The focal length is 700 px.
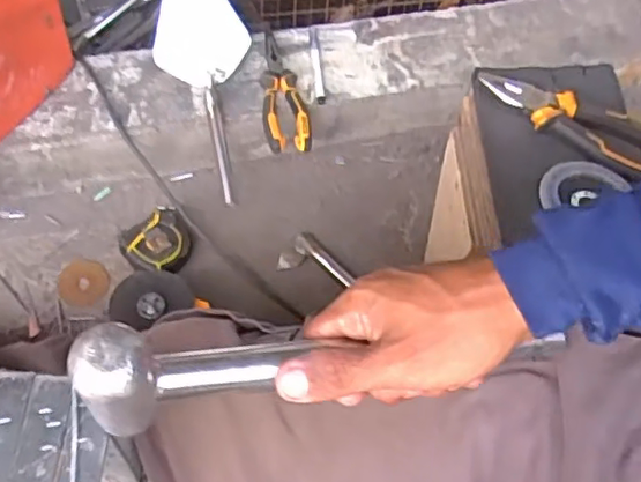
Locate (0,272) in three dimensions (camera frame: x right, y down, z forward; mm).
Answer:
(-403, 39, 857)

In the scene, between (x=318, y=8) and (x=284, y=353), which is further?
(x=318, y=8)

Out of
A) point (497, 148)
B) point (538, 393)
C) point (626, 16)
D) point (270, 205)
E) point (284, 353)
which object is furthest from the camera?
point (626, 16)

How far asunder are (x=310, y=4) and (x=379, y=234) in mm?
377

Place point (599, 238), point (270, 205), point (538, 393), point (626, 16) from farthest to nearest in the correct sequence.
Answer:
1. point (626, 16)
2. point (270, 205)
3. point (538, 393)
4. point (599, 238)

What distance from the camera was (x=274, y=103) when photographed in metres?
0.90

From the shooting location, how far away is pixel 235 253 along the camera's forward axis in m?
0.90

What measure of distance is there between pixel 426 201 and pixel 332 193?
130mm

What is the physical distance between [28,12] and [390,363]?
2.062 ft

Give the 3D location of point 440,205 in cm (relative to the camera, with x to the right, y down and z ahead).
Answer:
(12.5, -3.8, 74.7)

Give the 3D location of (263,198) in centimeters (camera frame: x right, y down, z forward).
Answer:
(-7.7, -5.8, 94.7)

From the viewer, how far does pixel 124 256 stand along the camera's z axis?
2.876 feet

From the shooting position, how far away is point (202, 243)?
2.928 feet

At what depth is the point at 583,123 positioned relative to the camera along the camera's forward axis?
0.65 metres

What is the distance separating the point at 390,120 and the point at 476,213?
1.245 ft

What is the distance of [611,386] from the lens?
1.269ft

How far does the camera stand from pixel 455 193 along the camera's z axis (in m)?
0.68

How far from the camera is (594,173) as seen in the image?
632 millimetres

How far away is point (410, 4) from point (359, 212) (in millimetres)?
375

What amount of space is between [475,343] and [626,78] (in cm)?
83.4

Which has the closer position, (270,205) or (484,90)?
(484,90)

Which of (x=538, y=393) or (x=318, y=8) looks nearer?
(x=538, y=393)

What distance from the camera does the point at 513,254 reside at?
357 mm
